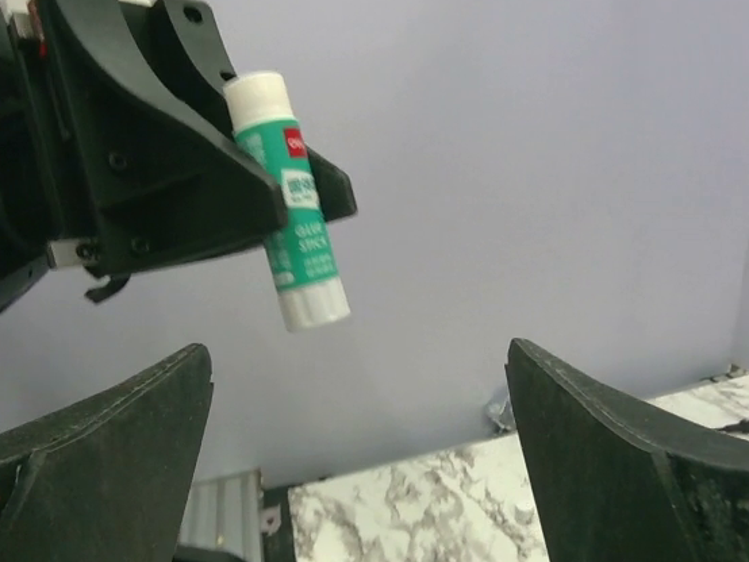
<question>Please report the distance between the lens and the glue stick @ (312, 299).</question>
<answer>15.1 centimeters</answer>
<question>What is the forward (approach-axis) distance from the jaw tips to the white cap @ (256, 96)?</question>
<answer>5.6 centimeters</answer>
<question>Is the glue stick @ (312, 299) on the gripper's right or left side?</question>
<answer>left</answer>
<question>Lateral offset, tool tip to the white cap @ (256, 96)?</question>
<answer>2.8 centimeters left</answer>
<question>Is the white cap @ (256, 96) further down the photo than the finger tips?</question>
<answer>no</answer>
